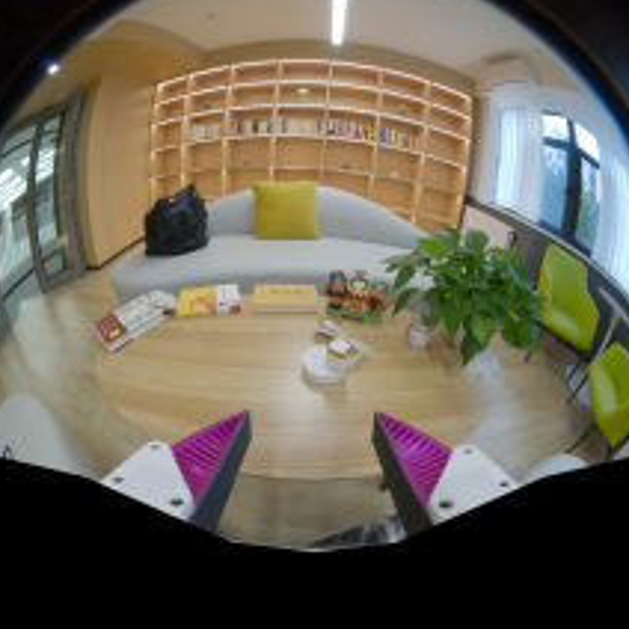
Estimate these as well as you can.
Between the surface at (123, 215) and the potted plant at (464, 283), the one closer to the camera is the potted plant at (464, 283).
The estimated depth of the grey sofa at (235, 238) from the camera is 1.48 metres.
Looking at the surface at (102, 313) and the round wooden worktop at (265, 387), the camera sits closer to the round wooden worktop at (265, 387).
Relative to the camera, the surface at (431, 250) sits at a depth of 0.54 metres.
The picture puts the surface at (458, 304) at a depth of 0.53 metres.
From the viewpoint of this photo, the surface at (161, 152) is 2.32 metres away.
